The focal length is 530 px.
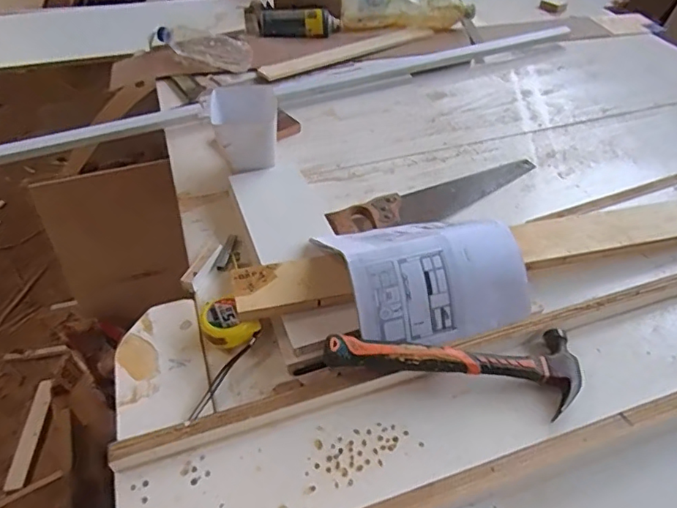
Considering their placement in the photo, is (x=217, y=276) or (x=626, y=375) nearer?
(x=626, y=375)

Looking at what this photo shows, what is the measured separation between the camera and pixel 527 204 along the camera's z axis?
32.52 inches

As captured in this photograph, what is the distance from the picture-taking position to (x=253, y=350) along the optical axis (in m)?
0.634

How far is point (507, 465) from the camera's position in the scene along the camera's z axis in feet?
1.608

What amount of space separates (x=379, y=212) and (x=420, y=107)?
1.158 feet

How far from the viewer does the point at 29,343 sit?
5.658ft

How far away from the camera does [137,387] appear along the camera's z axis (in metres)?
0.605

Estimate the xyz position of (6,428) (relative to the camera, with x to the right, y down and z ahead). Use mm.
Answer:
(-920, 484, 1480)

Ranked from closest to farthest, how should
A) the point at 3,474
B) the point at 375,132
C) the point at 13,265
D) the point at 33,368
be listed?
the point at 375,132 < the point at 3,474 < the point at 33,368 < the point at 13,265

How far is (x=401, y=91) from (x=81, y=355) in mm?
1134

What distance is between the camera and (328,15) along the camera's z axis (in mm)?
1250

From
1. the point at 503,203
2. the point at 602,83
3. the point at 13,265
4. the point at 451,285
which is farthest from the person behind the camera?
the point at 13,265

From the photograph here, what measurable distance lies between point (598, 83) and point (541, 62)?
0.462ft

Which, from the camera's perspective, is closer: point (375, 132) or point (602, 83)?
point (375, 132)

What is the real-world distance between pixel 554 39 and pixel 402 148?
60.1 cm

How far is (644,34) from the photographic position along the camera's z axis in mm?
1288

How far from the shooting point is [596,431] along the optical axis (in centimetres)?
51.1

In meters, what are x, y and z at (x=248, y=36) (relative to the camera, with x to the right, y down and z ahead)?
(-0.205, -0.494, 1.205)

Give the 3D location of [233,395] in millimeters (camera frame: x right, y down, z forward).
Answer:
(-118, 160, 597)

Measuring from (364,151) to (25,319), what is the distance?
4.667 ft

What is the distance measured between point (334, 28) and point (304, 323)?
88.6cm

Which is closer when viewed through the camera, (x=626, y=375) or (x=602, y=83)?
(x=626, y=375)

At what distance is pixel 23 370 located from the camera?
62.69 inches
